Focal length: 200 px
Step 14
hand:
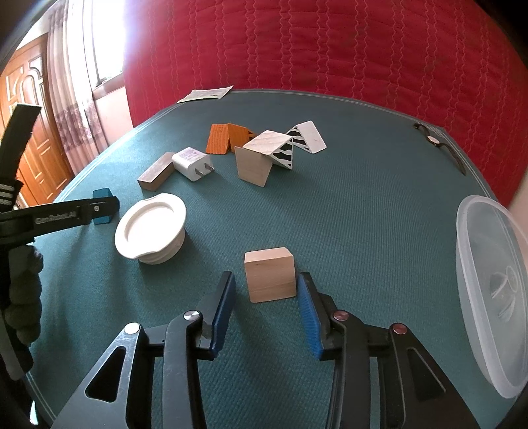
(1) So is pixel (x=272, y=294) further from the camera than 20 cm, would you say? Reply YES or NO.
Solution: NO
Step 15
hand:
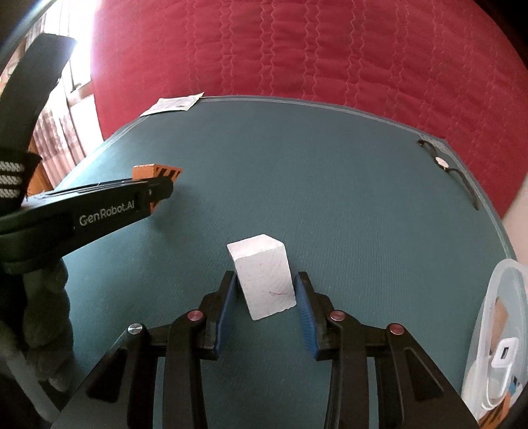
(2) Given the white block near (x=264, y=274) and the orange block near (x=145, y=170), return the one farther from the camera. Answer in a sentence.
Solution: Between the white block near (x=264, y=274) and the orange block near (x=145, y=170), the one lying at greater depth is the orange block.
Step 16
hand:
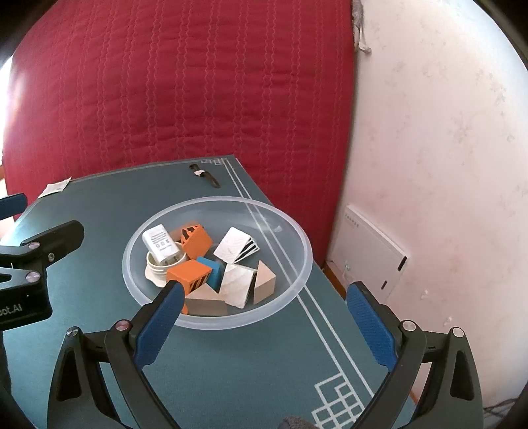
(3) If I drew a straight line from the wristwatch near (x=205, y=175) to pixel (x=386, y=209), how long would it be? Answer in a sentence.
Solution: The estimated distance from pixel (x=386, y=209) to the wristwatch near (x=205, y=175) is 63.4 cm.
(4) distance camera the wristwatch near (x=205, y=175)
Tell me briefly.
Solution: The depth of the wristwatch near (x=205, y=175) is 48.6 cm.
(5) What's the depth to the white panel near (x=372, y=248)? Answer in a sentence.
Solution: Seen from the camera, the white panel near (x=372, y=248) lies at a depth of 73.5 cm.
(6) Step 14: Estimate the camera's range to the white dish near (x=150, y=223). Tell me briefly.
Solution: The depth of the white dish near (x=150, y=223) is 14.2 cm.
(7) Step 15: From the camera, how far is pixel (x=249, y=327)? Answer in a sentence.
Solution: The estimated depth of pixel (x=249, y=327) from the camera is 10.9 cm.
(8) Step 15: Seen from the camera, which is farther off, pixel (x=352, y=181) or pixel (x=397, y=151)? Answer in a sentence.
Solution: Of pixel (x=352, y=181) and pixel (x=397, y=151), the one with the larger depth is pixel (x=397, y=151).
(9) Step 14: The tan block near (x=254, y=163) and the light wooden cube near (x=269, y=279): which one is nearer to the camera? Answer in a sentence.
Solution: Between the tan block near (x=254, y=163) and the light wooden cube near (x=269, y=279), the lens is nearest to the light wooden cube.
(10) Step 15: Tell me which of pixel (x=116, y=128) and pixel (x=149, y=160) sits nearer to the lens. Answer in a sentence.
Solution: Checking pixel (x=116, y=128) against pixel (x=149, y=160), the one with less depth is pixel (x=149, y=160).
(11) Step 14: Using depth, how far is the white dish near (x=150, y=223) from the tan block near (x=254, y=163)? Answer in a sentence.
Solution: The tan block near (x=254, y=163) lies at a distance from the white dish near (x=150, y=223) of about 10.1 cm.
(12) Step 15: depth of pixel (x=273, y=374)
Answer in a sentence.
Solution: Seen from the camera, pixel (x=273, y=374) lies at a depth of 9.0 cm.
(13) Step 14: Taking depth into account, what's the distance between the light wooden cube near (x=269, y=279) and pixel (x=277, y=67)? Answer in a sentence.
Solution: The distance separating the light wooden cube near (x=269, y=279) and pixel (x=277, y=67) is roughly 55.9 cm.
